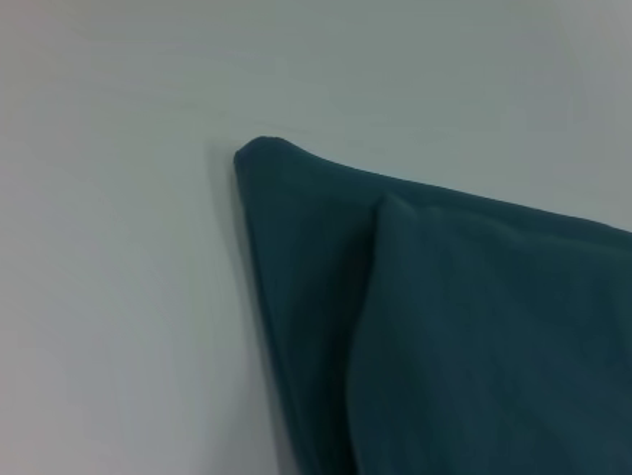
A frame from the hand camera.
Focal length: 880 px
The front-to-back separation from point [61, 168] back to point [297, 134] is 7.3cm.
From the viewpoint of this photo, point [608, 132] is 50.8cm away.
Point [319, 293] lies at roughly 30.7cm from the camera.
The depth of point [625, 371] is 35.3cm.
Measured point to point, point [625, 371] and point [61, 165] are 22.9cm apart.
